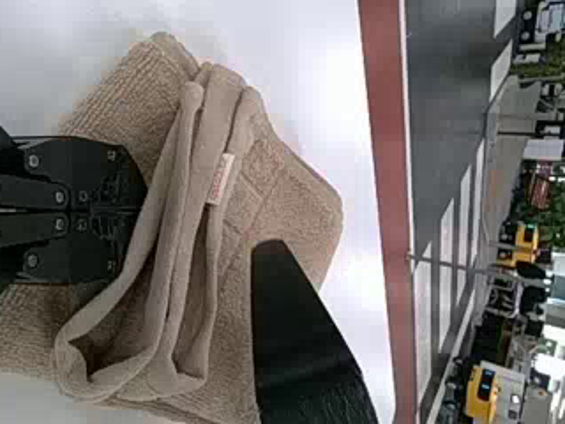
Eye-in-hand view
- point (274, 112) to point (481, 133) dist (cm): 647
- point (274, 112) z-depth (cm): 32
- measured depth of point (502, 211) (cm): 910
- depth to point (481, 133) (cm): 590
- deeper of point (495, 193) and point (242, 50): point (495, 193)
